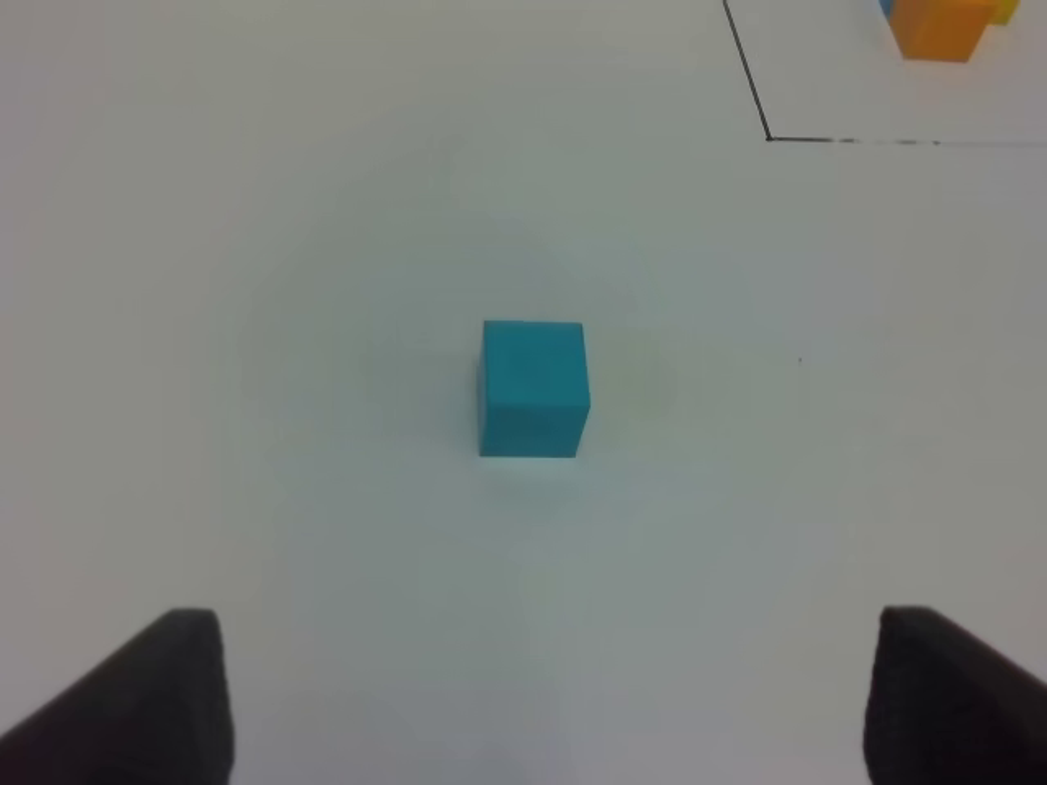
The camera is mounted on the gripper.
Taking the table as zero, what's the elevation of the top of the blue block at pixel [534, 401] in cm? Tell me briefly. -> The top of the blue block at pixel [534, 401] is 4.0cm above the table.
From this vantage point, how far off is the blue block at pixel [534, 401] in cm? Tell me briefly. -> Relative to the camera, the blue block at pixel [534, 401] sits at a depth of 36.5cm.
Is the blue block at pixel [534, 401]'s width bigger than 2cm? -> Yes
